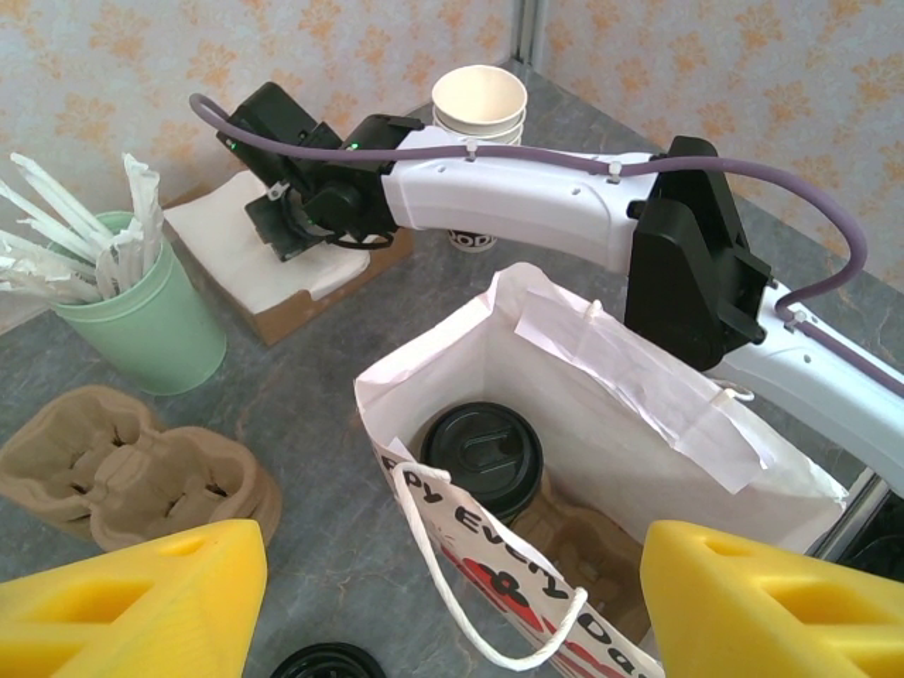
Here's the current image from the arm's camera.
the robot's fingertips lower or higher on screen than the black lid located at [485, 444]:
Lower
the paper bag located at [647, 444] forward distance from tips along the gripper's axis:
20.5 cm
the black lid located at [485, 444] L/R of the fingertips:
Right
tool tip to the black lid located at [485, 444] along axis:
25.8 cm
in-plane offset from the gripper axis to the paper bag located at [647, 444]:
Right 11.7 cm; down 12.9 cm
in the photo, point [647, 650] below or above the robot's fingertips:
Below
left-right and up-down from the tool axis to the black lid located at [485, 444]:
Right 2.3 cm; down 16.9 cm
